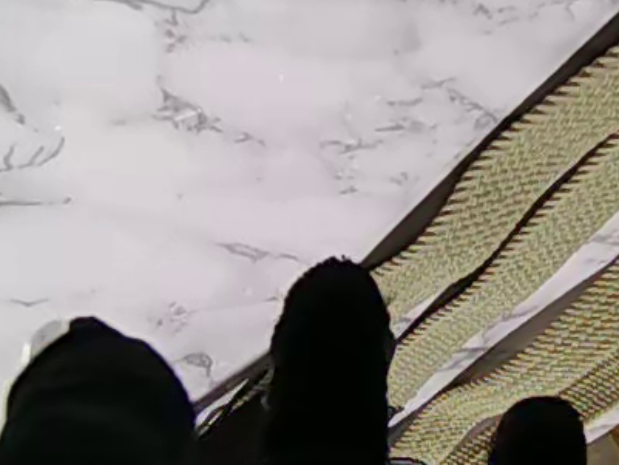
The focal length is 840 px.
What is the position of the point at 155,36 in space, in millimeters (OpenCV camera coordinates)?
(-32, -42, 201)

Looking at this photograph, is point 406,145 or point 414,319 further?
point 414,319

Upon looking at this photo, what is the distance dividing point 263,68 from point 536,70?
0.075m

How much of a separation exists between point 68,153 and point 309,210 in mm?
71

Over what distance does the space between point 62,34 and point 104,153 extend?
0.038m

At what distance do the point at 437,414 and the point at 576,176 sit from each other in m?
0.182

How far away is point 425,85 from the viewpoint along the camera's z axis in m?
0.229

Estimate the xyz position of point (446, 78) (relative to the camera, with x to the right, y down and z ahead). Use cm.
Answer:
(3.8, -4.1, 22.9)

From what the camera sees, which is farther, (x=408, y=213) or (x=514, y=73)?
(x=408, y=213)

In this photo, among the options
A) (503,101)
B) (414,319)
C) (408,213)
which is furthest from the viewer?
(414,319)

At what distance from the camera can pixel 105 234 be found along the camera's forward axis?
0.838 ft

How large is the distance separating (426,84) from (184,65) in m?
0.062

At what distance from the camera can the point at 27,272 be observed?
26.2 centimetres

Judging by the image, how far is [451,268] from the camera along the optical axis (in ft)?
0.951

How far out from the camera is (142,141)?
0.228 metres

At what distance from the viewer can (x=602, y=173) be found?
0.270 metres

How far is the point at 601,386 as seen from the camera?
1.296ft

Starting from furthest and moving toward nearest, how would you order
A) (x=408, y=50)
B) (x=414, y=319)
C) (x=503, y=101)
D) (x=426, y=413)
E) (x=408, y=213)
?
(x=426, y=413), (x=414, y=319), (x=408, y=213), (x=503, y=101), (x=408, y=50)

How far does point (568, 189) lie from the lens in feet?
0.898

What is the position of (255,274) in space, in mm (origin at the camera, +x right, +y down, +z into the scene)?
(-16, 14, 289)

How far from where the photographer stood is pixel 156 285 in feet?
0.925

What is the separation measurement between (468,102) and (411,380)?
0.176 metres
